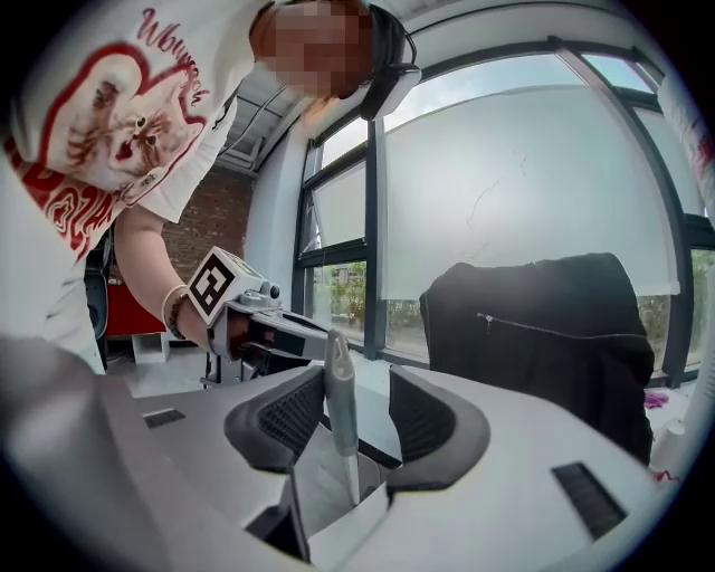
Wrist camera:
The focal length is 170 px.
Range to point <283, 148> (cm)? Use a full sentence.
From the lens, point <283, 148> is about 152.3 cm away.

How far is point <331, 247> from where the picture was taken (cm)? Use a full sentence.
The z-distance from the camera to point <331, 247> is 128.3 cm.

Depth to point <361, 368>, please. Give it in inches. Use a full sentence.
The distance from the camera to point <361, 368> is 32.7 in.

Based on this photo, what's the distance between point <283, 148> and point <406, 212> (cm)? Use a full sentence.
The distance of point <283, 148> from point <406, 212> is about 167.8 cm.

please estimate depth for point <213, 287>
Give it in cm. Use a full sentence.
Seen from the camera, point <213, 287> lies at a depth of 13.3 cm.

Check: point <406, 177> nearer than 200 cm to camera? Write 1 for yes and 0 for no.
1

